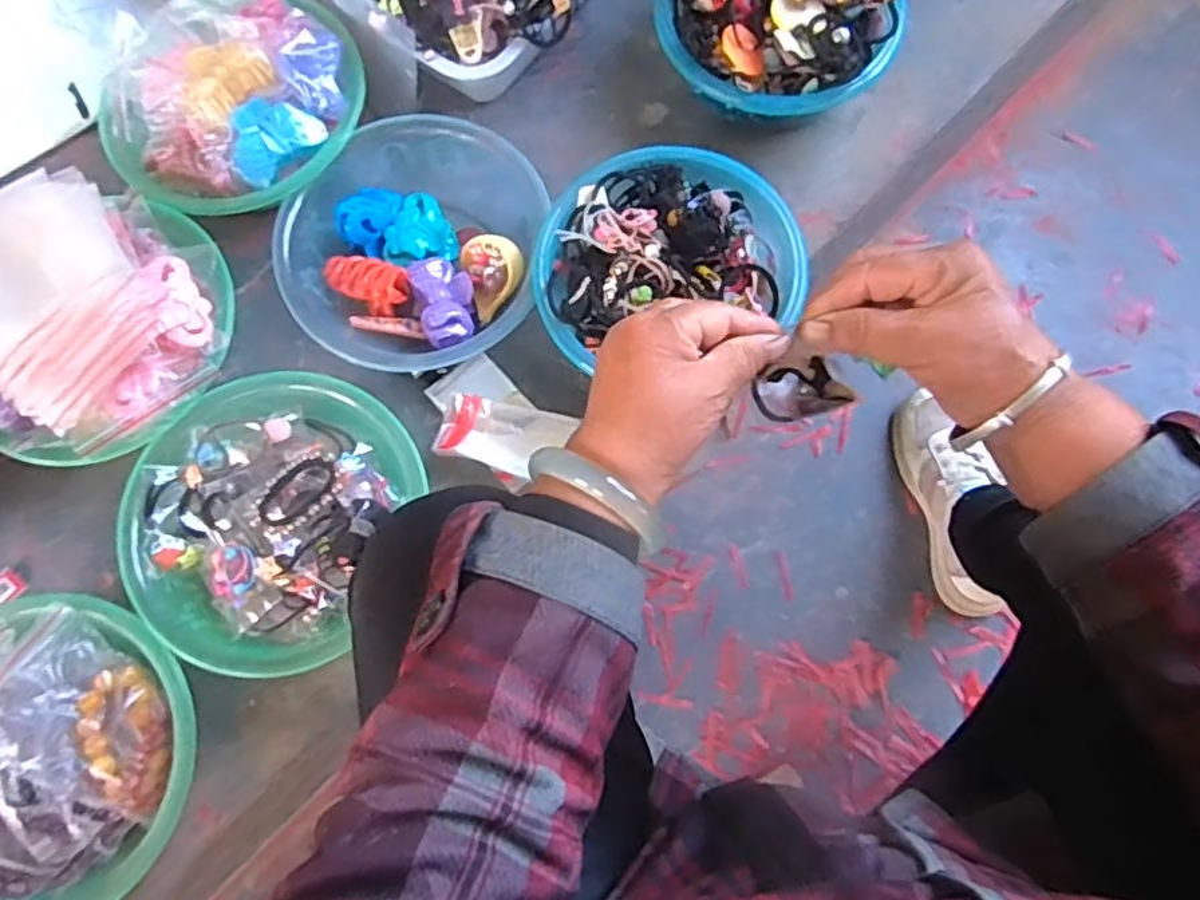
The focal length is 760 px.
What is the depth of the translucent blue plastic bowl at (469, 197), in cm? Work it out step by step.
Edges: (271, 243), (535, 243)
Actual size ~ 24.1 cm
Size in the image = 535 - 271 = 264 px
Distance = focal length * actual size / size in the image = 760 * 24.1 / 264 = 69.4 cm
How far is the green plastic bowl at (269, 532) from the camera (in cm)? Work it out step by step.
Edges: (123, 490), (429, 490)
Actual size ~ 25.3 cm
Size in the image = 429 - 123 = 306 px
Distance = focal length * actual size / size in the image = 760 * 25.3 / 306 = 62.8 cm
